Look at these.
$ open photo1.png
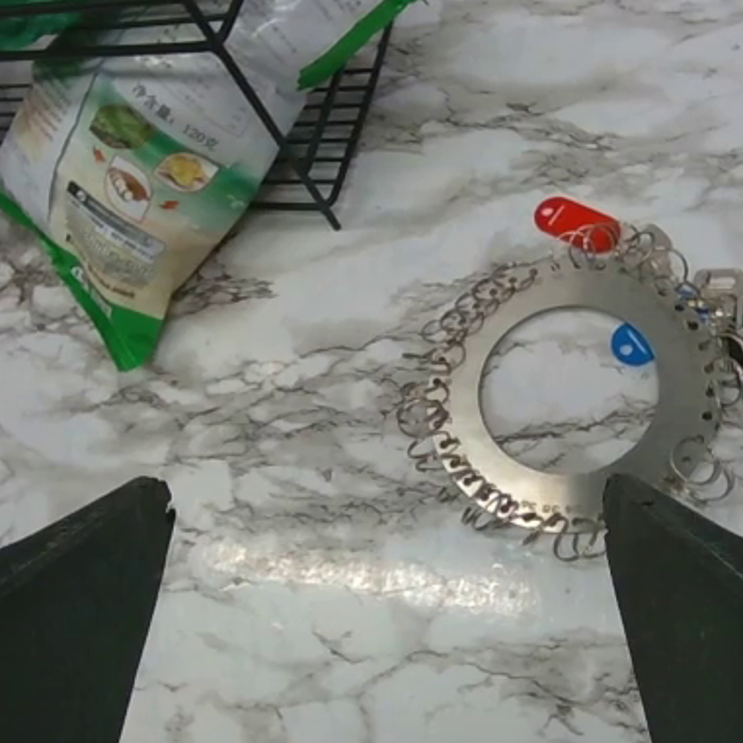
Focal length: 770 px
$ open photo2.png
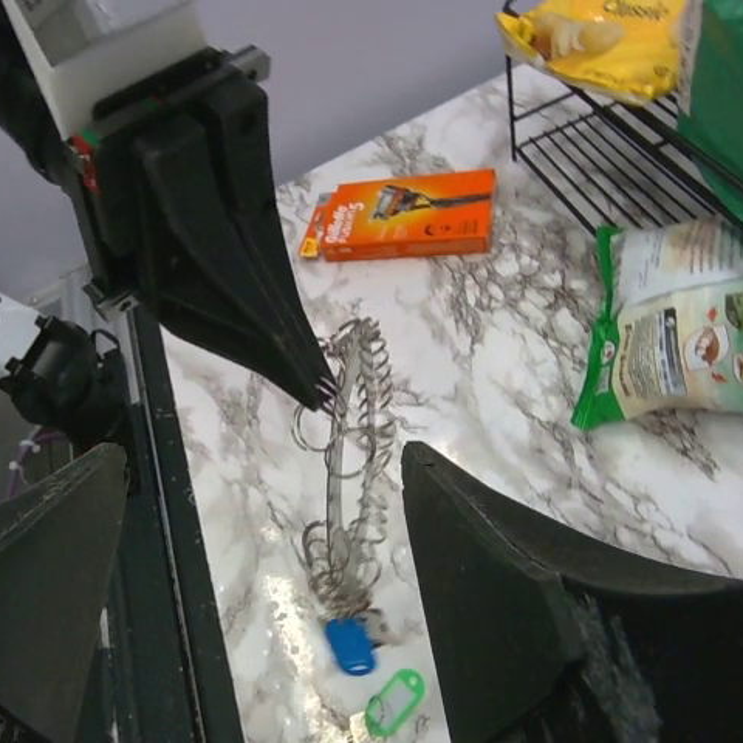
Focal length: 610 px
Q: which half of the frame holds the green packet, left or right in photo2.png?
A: right
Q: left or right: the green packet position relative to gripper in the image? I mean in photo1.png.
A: left
